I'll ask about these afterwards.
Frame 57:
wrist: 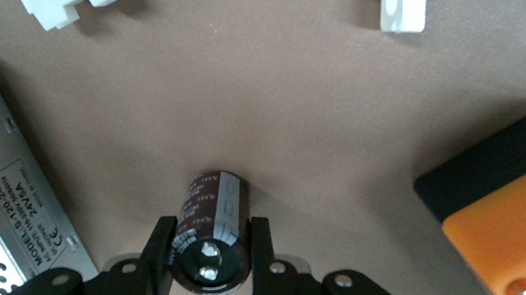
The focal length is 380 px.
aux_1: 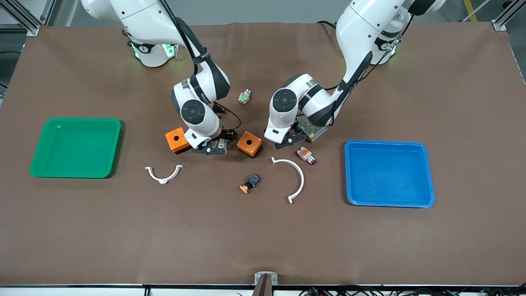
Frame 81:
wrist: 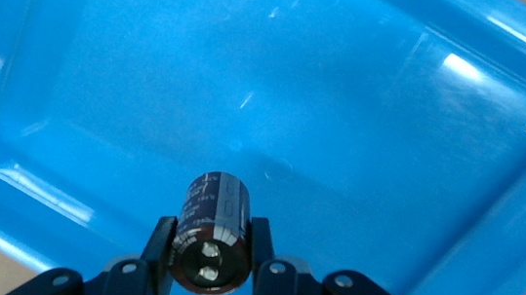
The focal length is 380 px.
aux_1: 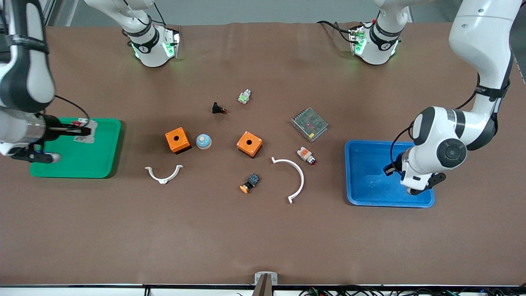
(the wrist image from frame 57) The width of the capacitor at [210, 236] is 2.6 cm.
